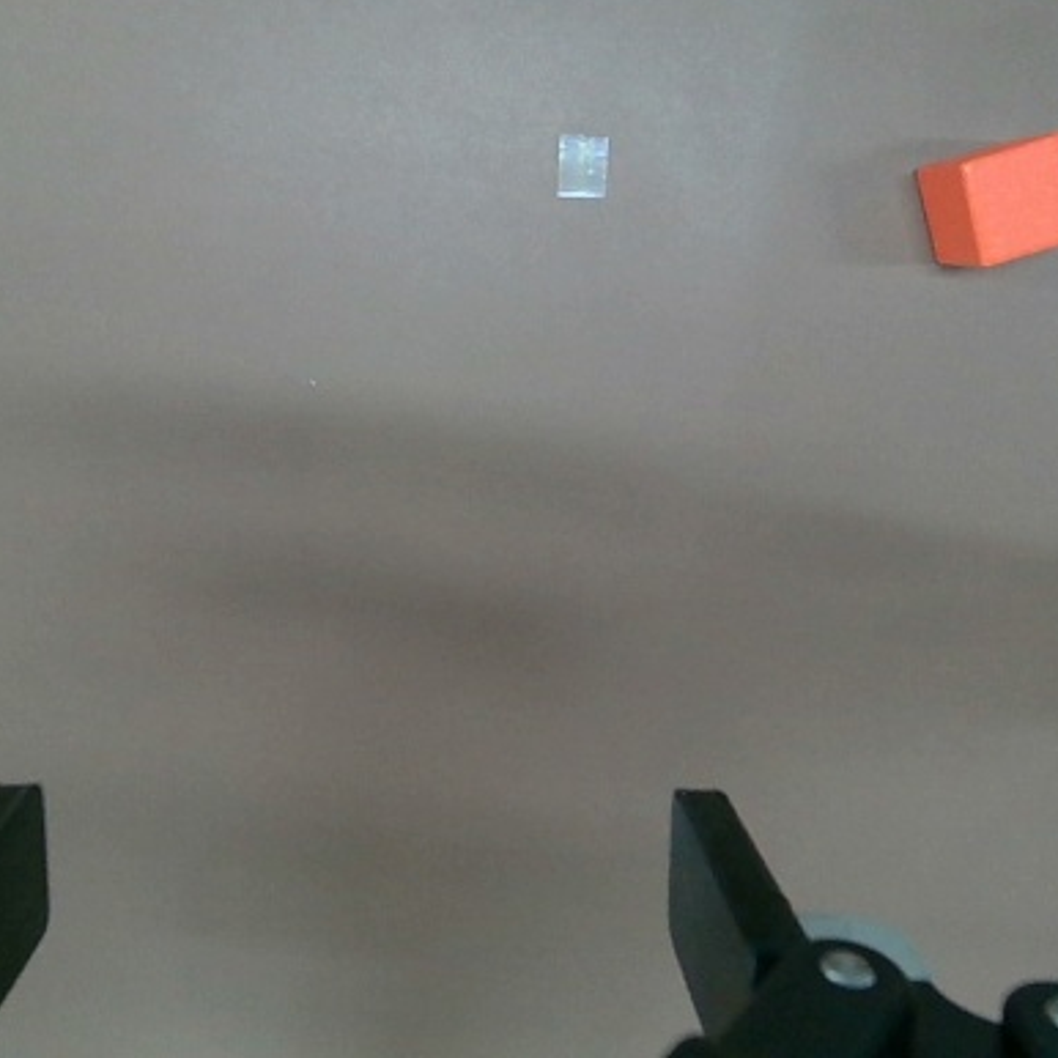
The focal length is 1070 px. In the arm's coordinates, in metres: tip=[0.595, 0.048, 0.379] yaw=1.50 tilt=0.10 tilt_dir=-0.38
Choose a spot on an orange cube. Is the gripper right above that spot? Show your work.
Orange cube: at (996, 201)
Going straight down, the gripper lands at: (430, 396)
Error right in the picture ≈ 0.258 m
Error up in the picture ≈ 0.091 m
Picture right, in the arm's axes = (cos(yaw), sin(yaw)) = (cos(1.50), sin(1.50)) = (0.071, 0.997)
Picture up, in the arm's axes = (-sin(yaw), cos(yaw)) = (-0.997, 0.071)
Move = error right × picture right + error up × picture up = 0.258 × (0.071, 0.997) + 0.091 × (-0.997, 0.071) = (-0.072, 0.264) m
New position = tip + move = (0.595, 0.048) + (-0.072, 0.264) = (0.523, 0.312) m
Length of the move = √((-0.072)² + 0.264²) = 0.274 m
Lined up (within 0.02 m)? 0.274 ≥ 0.02, so no
